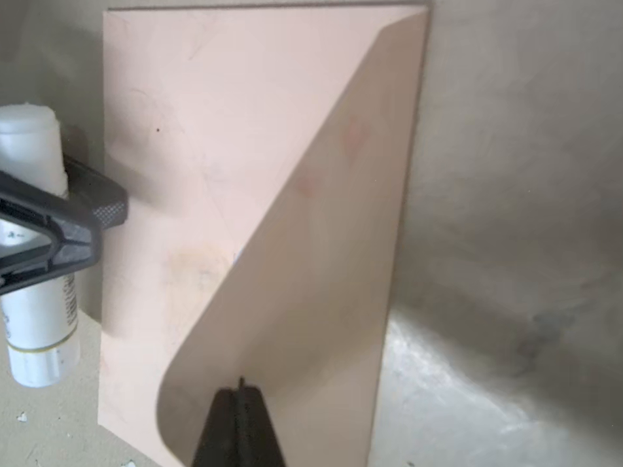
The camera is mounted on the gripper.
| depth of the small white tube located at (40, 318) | 14 cm |
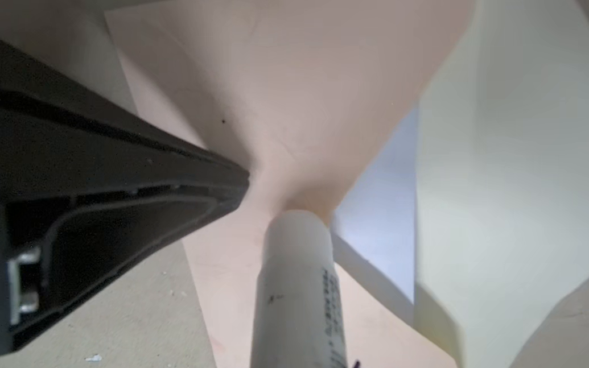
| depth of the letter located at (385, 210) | 14 cm |
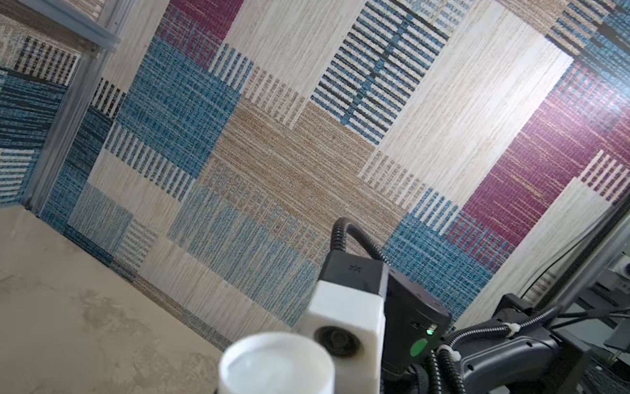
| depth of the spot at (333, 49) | 64 cm |
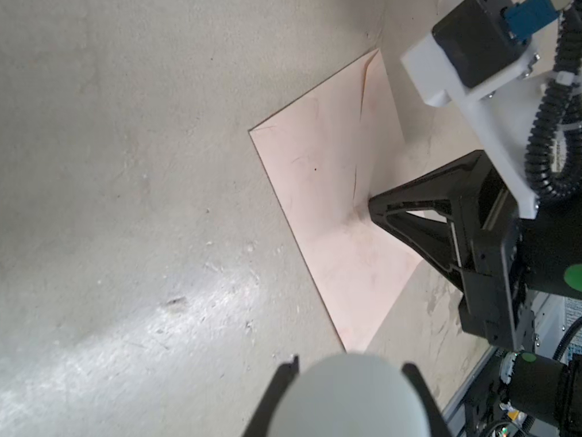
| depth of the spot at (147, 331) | 18 cm |
